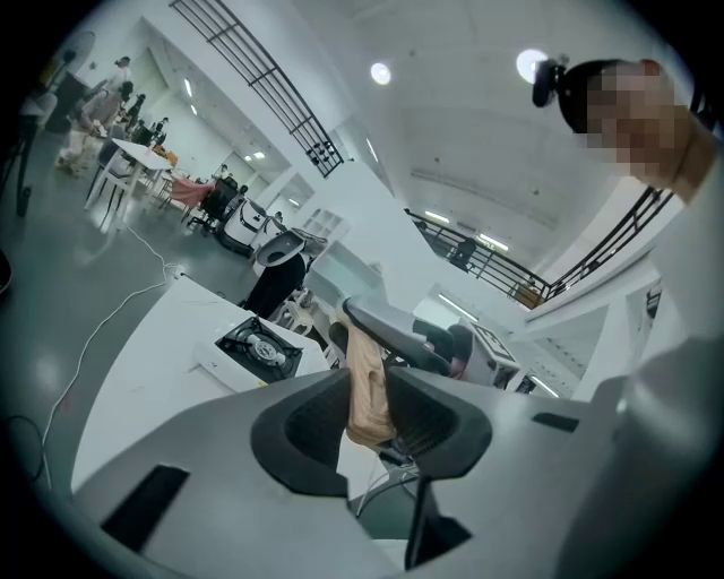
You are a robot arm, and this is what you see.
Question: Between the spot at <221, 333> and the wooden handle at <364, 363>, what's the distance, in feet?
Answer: The vector from the spot at <221, 333> to the wooden handle at <364, 363> has a length of 1.8 feet.

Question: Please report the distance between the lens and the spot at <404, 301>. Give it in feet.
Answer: The spot at <404, 301> lies at roughly 7.4 feet from the camera.

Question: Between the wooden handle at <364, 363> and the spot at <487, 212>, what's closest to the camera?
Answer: Comparing the wooden handle at <364, 363> and the spot at <487, 212>, the smaller distance from the camera belongs to the wooden handle at <364, 363>.

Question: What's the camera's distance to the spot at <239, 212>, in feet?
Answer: The camera is separated from the spot at <239, 212> by 8.7 feet.

